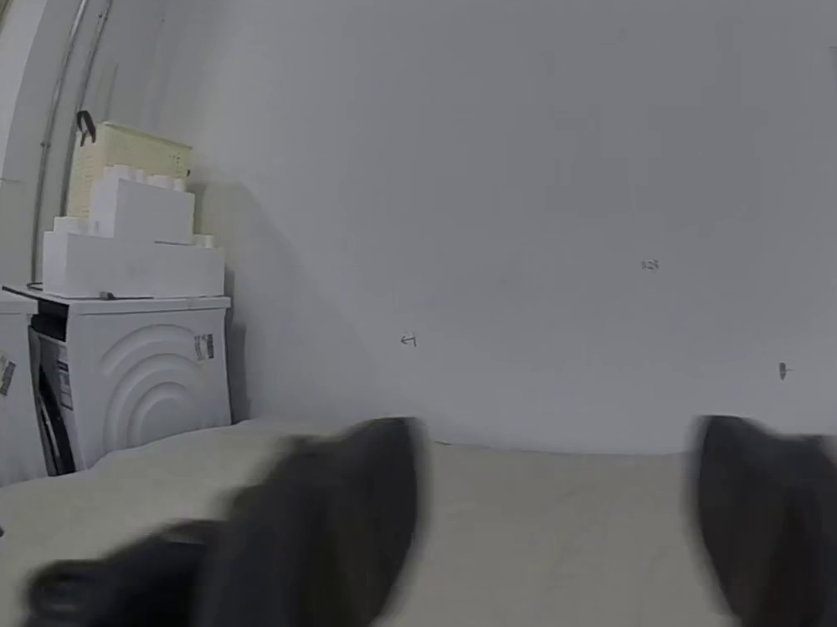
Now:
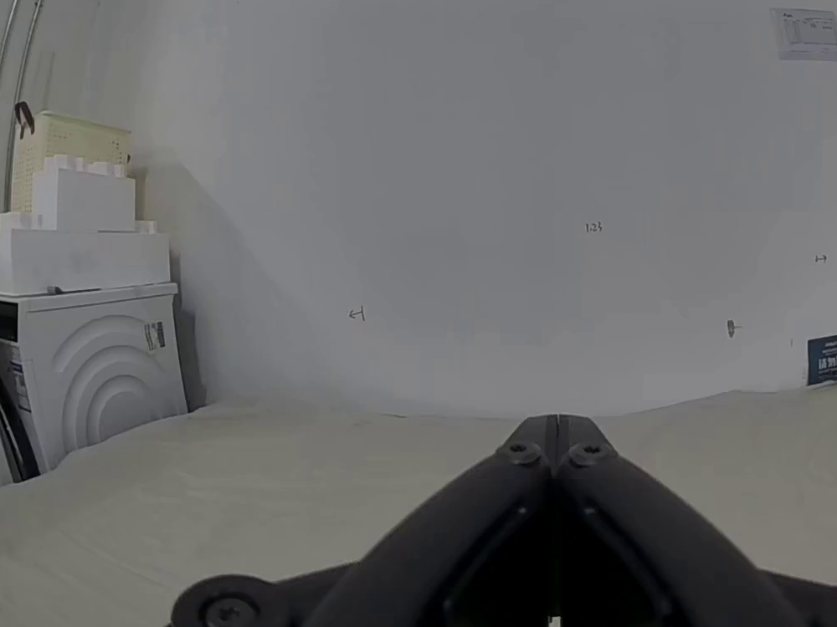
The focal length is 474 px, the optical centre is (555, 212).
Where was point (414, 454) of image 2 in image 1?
[458, 482]
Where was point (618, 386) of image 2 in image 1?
[666, 425]
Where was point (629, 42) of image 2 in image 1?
[689, 79]
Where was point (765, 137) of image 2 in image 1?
[823, 177]
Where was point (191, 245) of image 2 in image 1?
[246, 261]
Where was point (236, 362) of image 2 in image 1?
[284, 378]
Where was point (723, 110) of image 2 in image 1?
[781, 150]
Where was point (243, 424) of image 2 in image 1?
[287, 440]
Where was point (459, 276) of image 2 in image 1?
[512, 308]
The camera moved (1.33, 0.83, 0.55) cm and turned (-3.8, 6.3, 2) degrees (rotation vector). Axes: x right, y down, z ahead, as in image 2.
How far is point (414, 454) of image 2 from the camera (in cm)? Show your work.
Match in image 1: (458, 482)
Lens distortion: too large to triangulate
Estimated depth ≈ 86.1 cm
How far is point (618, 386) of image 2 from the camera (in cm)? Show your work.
Match in image 1: (666, 425)
Lens distortion: too large to triangulate
Estimated depth ≈ 114.8 cm
